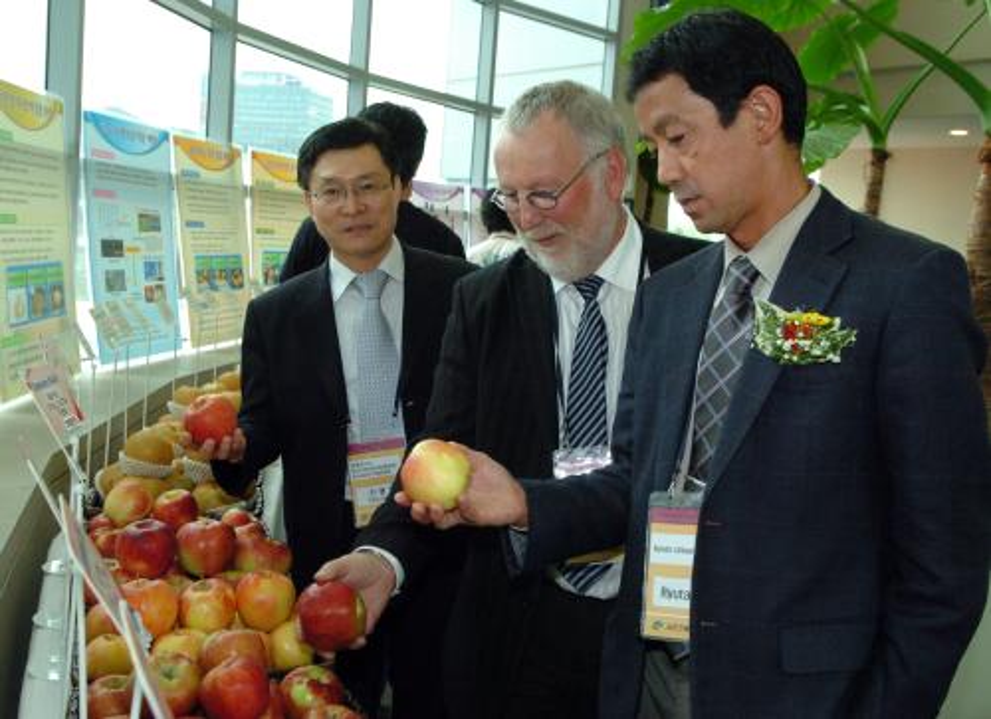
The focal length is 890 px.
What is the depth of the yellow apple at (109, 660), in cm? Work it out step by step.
Opposite edges: (109, 634), (109, 675)
Real span ≈ 6.1 cm
Span in the image = 675 − 634 = 41 px
Depth = focal length × real span ÷ span in the image = 890 × 6.1 ÷ 41 = 132.4 cm
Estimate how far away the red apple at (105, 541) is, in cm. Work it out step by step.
Opposite edges: (106, 528), (106, 558)
Real span ≈ 5.9 cm
Span in the image = 558 − 528 = 30 px
Depth = focal length × real span ÷ span in the image = 890 × 5.9 ÷ 30 = 175.0 cm
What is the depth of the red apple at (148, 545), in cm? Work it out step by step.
Opposite edges: (114, 548), (176, 548)
Real span ≈ 11.7 cm
Span in the image = 176 − 114 = 62 px
Depth = focal length × real span ÷ span in the image = 890 × 11.7 ÷ 62 = 168.0 cm
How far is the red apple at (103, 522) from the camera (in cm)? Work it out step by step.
Opposite edges: (87, 532), (115, 525)
Real span ≈ 6.2 cm
Span in the image = √((115 − 87)² + (532 − 525)²) = 29 px
Depth = focal length × real span ÷ span in the image = 890 × 6.2 ÷ 29 = 190.3 cm
